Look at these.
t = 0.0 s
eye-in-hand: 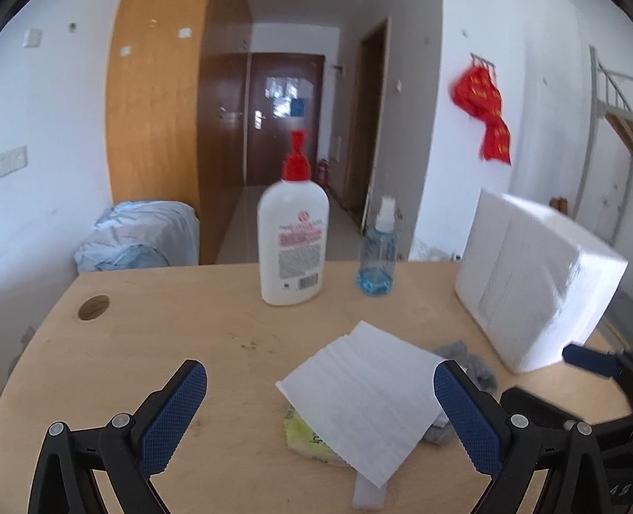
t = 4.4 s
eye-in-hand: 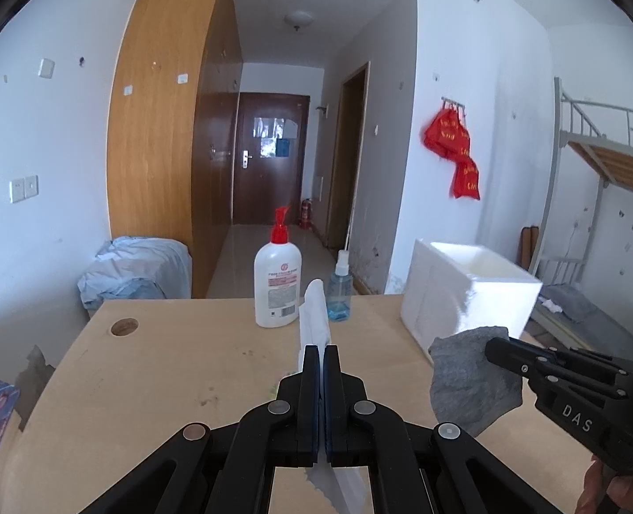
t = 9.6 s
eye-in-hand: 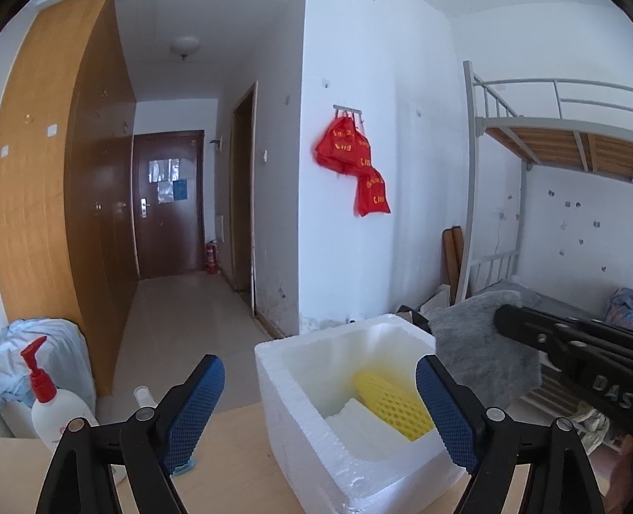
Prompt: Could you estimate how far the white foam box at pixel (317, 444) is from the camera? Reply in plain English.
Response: The depth at the white foam box at pixel (317, 444) is 5.3 inches.

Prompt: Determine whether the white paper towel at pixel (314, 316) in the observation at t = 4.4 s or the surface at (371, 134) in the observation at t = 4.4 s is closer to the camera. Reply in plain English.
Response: From the camera's viewpoint, the closer of the white paper towel at pixel (314, 316) in the observation at t = 4.4 s and the surface at (371, 134) in the observation at t = 4.4 s is the white paper towel at pixel (314, 316) in the observation at t = 4.4 s.

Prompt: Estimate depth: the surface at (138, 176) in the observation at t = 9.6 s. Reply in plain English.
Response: The distance between the lens and the surface at (138, 176) in the observation at t = 9.6 s is 117.9 inches.

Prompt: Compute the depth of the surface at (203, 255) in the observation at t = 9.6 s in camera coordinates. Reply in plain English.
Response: The depth at the surface at (203, 255) in the observation at t = 9.6 s is 145.1 inches.

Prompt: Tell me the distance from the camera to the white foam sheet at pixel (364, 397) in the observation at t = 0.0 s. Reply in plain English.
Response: From the lens, the white foam sheet at pixel (364, 397) in the observation at t = 0.0 s is about 7.4 inches away.

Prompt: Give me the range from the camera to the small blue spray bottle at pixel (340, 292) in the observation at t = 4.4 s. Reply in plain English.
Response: The z-distance from the camera to the small blue spray bottle at pixel (340, 292) in the observation at t = 4.4 s is 18.6 inches.

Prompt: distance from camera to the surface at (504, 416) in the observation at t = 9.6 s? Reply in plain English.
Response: The surface at (504, 416) in the observation at t = 9.6 s sits 2.5 inches from the camera.

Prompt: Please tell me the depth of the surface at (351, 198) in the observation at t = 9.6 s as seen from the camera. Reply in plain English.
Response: The surface at (351, 198) in the observation at t = 9.6 s appears at a camera distance of 62.8 inches.

